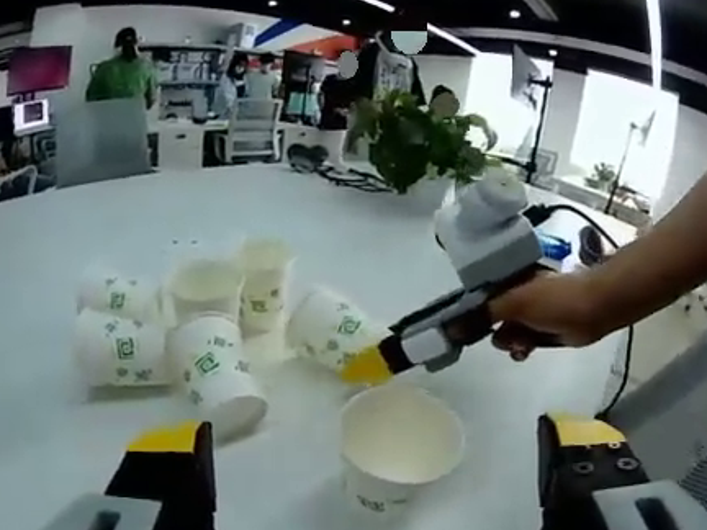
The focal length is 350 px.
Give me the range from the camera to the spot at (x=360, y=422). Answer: Depth: 0.185 metres.
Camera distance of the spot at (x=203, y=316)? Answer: The spot at (x=203, y=316) sits about 0.265 metres away.
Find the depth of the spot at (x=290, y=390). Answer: Close to 0.300 metres.
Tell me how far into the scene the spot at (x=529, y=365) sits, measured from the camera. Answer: About 0.364 metres.
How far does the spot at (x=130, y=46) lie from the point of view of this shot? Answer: Roughly 1.558 metres from the viewpoint.
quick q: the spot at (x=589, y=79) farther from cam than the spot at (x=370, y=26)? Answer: no
